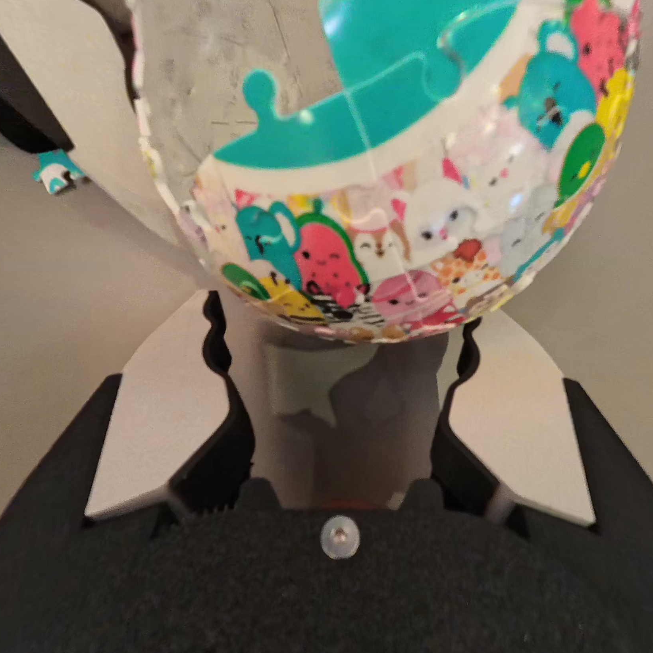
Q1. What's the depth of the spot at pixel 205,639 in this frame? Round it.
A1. 4 cm

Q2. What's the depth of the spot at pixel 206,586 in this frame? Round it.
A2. 5 cm

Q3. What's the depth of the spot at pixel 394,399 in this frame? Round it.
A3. 15 cm

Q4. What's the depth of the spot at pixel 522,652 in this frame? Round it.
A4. 4 cm

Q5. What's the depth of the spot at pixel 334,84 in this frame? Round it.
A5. 4 cm

